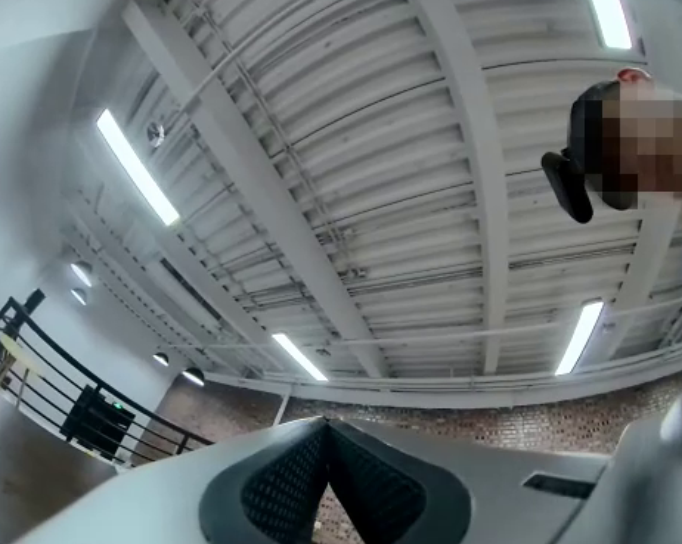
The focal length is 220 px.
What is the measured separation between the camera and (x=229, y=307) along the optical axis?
3239 mm

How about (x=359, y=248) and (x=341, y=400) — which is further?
(x=341, y=400)

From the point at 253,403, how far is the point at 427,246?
4745mm

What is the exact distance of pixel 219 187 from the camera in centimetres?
208.2

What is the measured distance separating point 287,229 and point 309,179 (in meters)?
0.477

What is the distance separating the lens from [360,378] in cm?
332.7

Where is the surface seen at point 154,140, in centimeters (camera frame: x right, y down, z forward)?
(-138.5, -105.6, 127.0)

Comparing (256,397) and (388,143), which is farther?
(256,397)

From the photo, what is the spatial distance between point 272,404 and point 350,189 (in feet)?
14.233

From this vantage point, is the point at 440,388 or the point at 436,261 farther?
the point at 440,388

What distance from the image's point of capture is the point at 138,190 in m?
2.268

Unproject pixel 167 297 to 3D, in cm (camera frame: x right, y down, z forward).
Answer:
(-366.3, 44.6, 392.6)

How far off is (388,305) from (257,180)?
1.953m

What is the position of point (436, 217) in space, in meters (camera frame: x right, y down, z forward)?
(0.802, -0.472, 1.819)

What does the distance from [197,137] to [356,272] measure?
6.916 ft

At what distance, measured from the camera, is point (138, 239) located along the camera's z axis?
3.023m

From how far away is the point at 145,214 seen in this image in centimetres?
233.4

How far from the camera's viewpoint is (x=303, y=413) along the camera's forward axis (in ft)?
11.951

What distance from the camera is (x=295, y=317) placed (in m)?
3.249

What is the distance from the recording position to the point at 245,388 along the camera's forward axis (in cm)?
463.2

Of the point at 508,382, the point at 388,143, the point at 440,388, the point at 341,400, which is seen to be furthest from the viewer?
the point at 341,400

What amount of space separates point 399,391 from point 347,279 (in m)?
2.237

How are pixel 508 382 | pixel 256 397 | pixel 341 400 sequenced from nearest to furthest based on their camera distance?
1. pixel 508 382
2. pixel 341 400
3. pixel 256 397
